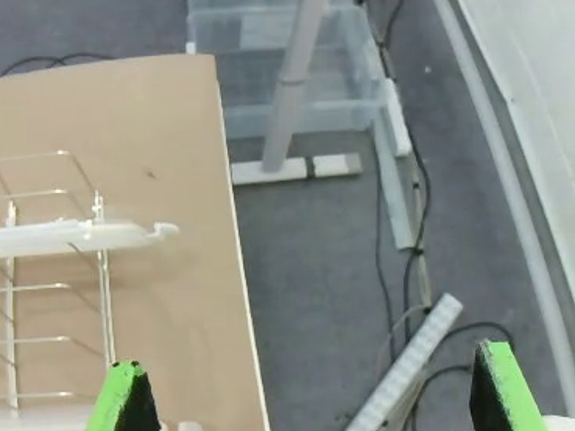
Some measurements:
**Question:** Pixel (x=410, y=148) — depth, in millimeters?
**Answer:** Estimated at 1639 millimeters.

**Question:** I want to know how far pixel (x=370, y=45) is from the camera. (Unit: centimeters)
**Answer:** 170 centimeters from the camera.

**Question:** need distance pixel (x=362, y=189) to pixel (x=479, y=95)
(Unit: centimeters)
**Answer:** roughly 56 centimeters

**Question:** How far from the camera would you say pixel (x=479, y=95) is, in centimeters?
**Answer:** The depth is 178 centimeters.

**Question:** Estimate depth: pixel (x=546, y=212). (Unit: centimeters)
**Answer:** The depth is 158 centimeters.

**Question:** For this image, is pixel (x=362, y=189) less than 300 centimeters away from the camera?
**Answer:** yes

